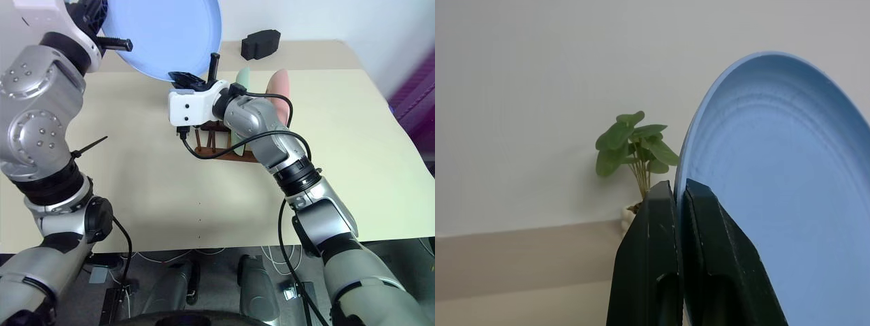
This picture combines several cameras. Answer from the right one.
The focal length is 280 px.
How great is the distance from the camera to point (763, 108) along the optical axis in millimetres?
159

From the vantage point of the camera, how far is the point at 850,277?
161 mm

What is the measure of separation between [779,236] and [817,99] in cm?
10.0

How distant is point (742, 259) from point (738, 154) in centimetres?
8.7

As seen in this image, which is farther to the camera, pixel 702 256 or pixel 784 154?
pixel 784 154

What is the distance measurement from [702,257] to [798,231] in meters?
0.112

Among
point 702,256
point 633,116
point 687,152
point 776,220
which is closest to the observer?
point 702,256

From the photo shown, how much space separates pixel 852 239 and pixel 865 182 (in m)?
0.049

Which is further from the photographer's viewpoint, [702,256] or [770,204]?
[770,204]

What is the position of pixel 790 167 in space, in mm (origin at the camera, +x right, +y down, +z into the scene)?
(82, 3, 165)

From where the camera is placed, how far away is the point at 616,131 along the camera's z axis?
1.584ft

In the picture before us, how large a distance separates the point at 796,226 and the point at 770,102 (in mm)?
72

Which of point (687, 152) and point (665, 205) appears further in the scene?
point (687, 152)

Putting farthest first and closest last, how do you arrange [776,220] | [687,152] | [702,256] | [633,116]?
[633,116]
[776,220]
[687,152]
[702,256]

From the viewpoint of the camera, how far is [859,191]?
7.72 inches

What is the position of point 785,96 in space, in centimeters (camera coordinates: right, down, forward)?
(8.2, -4.1, 16.9)

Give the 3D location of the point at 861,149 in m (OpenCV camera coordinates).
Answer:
(0.150, -0.010, 0.198)

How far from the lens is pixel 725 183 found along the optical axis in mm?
132

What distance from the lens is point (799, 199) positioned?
0.530 feet

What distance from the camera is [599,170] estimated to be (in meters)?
0.489

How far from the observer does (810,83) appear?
0.176 meters

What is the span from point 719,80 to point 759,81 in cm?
4.0

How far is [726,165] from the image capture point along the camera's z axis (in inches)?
5.39
